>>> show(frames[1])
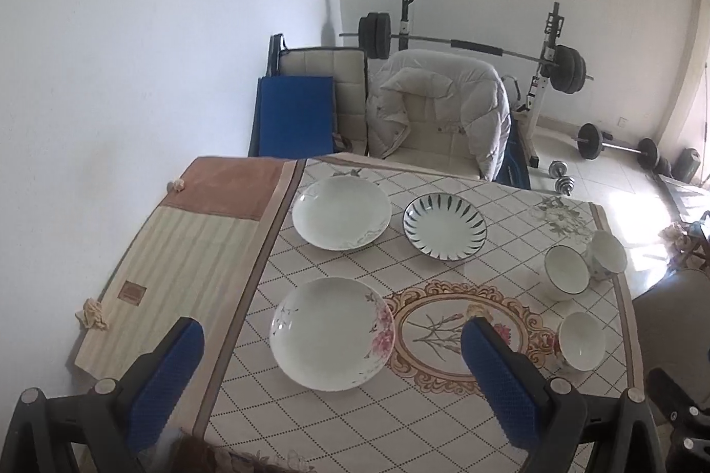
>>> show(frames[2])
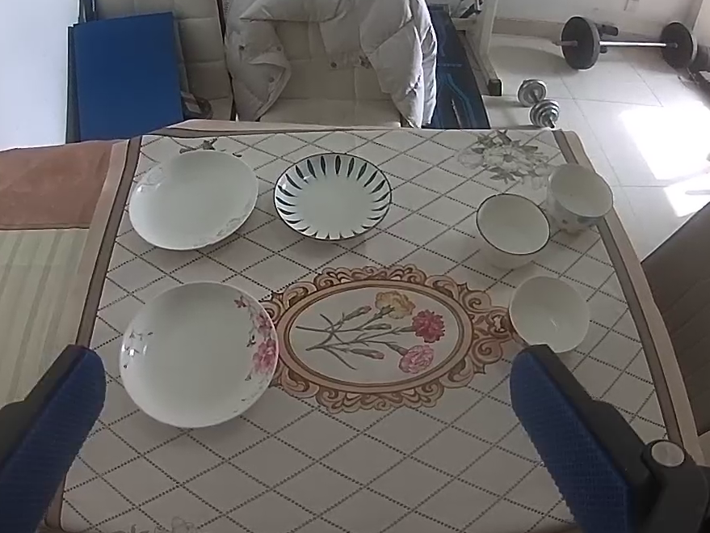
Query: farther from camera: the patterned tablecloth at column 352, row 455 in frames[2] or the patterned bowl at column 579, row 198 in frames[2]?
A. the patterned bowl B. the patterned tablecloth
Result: A
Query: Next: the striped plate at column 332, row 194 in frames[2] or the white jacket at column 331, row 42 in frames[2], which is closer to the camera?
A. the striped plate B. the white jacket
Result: A
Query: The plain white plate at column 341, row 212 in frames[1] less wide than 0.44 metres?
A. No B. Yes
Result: B
